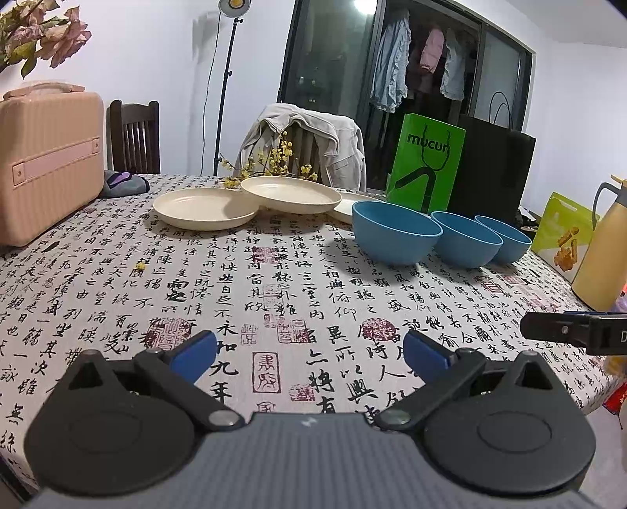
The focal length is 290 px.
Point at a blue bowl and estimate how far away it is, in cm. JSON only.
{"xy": [392, 234], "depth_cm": 39.3}
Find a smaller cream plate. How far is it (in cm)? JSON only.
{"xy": [199, 209], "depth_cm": 53.0}
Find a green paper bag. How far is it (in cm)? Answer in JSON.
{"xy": [421, 183], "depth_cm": 77.5}
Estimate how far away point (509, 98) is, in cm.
209.2
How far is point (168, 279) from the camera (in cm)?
32.5
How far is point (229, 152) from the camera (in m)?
1.829
